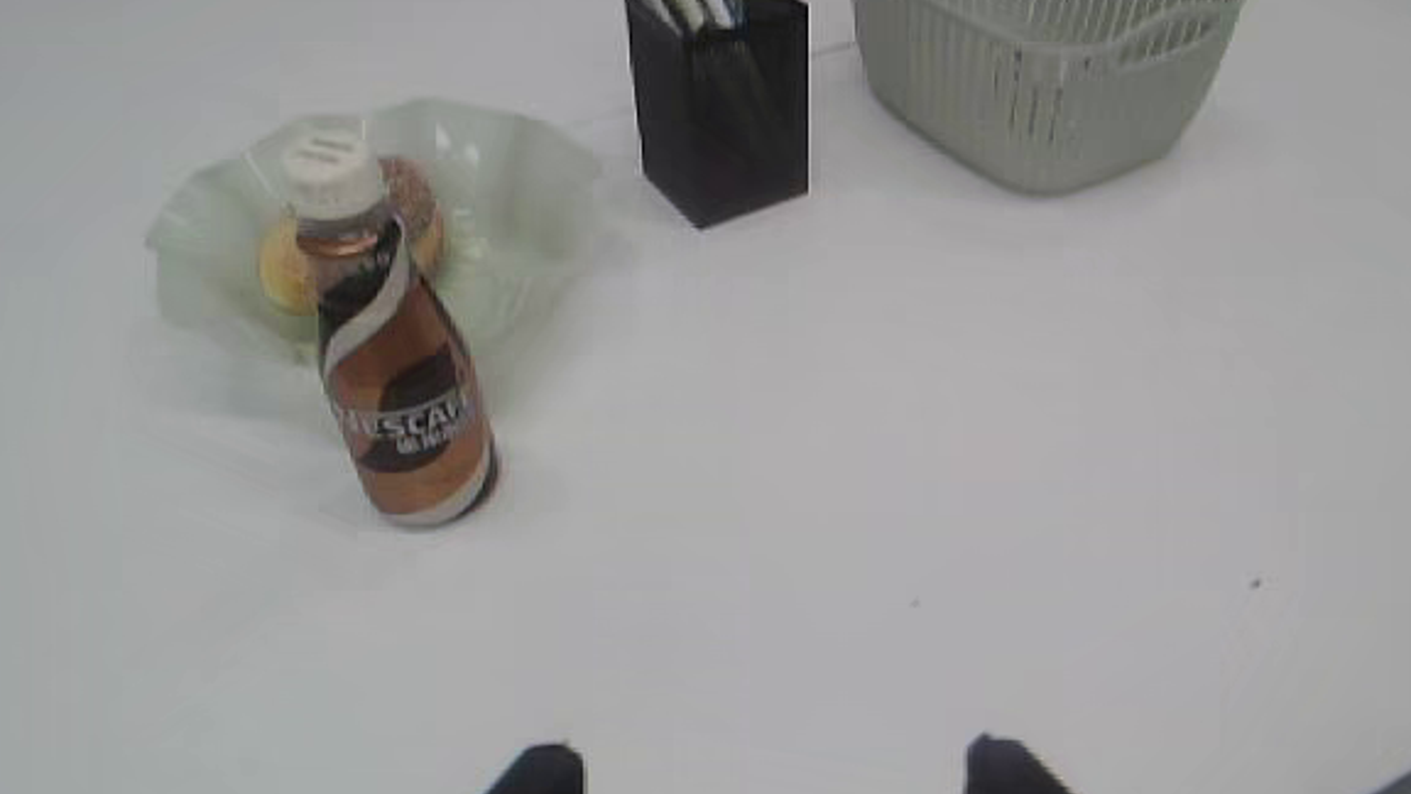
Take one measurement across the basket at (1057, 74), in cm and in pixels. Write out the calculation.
Real span ~ 19.7 cm
Edge pixels: (868, 78), (1213, 78)
Span in the image = 1213 - 868 = 345 px
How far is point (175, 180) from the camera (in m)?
0.710
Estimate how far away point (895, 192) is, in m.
0.677
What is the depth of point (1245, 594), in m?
0.471
